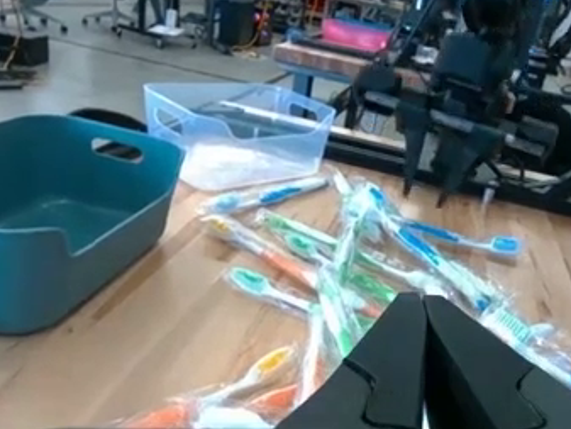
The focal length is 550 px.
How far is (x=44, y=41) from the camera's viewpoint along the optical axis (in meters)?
4.603

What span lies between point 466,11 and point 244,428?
374mm

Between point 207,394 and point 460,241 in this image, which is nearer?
point 207,394

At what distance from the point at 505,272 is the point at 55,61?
4798 mm

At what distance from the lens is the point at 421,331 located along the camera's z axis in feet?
0.276

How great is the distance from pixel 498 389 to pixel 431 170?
0.670 meters

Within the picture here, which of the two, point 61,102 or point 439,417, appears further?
point 61,102

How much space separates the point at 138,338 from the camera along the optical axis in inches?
14.58

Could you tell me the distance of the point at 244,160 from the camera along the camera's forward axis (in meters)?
0.628

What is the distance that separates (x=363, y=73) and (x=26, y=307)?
32.5cm

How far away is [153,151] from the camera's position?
0.493 metres

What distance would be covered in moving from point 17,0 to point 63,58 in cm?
69.4

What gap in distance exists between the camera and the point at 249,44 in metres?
5.314

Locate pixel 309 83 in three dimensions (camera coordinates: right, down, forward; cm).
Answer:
(8.6, -43.0, 184.1)

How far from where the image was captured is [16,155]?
0.489 metres

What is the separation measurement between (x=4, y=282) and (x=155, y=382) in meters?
0.101

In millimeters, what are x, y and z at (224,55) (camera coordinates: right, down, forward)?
(-556, -1525, 5467)

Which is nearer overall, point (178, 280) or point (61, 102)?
point (178, 280)

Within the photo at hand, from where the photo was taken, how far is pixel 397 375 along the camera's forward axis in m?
0.069

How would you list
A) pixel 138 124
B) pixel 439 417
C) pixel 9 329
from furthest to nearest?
pixel 138 124, pixel 9 329, pixel 439 417

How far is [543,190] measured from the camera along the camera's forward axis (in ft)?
2.288

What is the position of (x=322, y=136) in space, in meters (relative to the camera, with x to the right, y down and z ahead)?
(0.048, -0.094, 0.672)

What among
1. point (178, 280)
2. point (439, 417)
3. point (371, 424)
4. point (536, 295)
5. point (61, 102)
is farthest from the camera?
point (61, 102)
